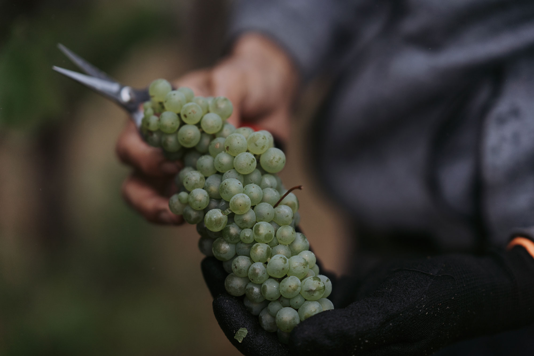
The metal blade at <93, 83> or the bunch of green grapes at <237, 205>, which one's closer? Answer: bunch of green grapes
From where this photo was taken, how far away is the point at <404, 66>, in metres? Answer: 0.387
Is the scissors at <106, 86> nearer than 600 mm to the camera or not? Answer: yes
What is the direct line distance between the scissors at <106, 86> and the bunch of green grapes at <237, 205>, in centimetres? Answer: 12.6
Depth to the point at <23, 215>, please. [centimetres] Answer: 30.8
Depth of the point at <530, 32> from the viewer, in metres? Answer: 0.321
